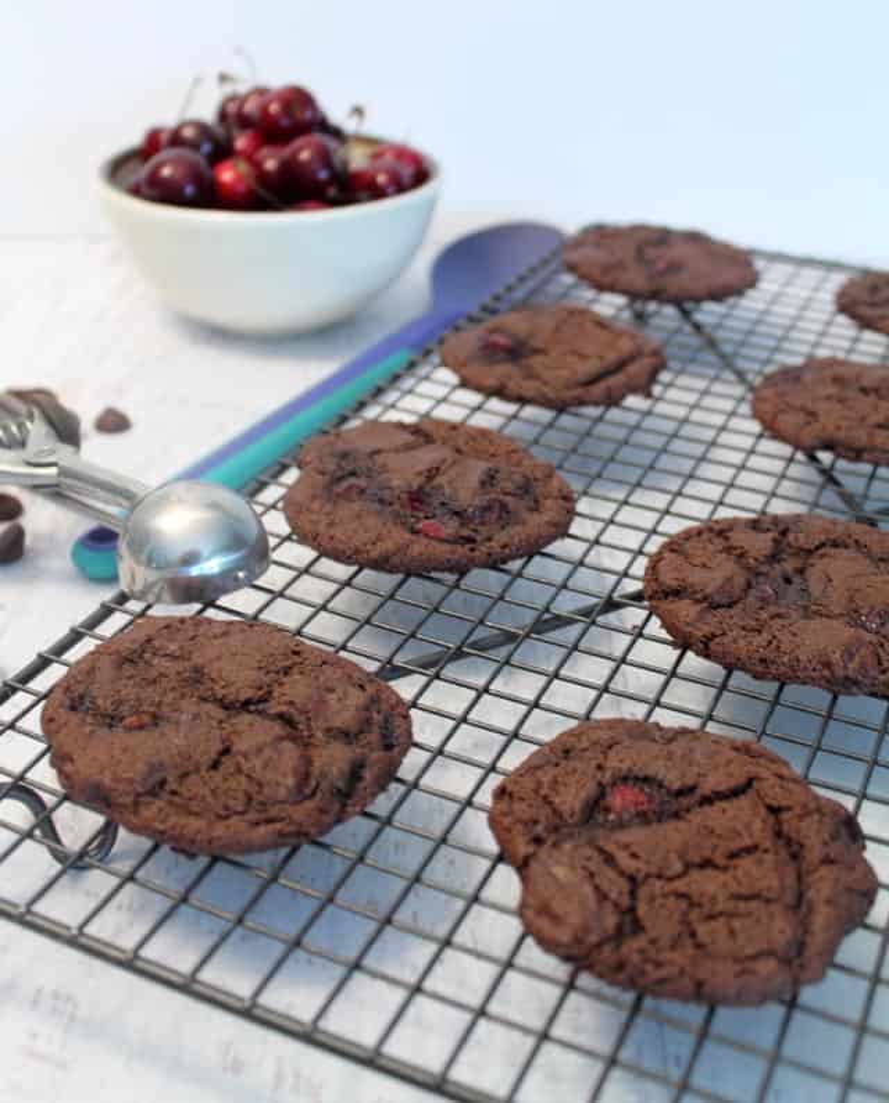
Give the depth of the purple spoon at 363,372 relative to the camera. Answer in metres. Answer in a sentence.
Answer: The distance between the lens and the purple spoon at 363,372 is 0.756 m.
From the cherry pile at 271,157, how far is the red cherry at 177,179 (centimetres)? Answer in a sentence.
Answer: The segment joining the cherry pile at 271,157 and the red cherry at 177,179 has a length of 3.7 cm.
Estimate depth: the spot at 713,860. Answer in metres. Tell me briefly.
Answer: The spot at 713,860 sits 0.523 m from the camera.
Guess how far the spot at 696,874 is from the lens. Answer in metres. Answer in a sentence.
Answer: The spot at 696,874 has a depth from the camera of 0.519 m.
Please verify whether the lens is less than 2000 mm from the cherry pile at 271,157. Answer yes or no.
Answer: Yes.
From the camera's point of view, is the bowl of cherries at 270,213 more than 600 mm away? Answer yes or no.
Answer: Yes.
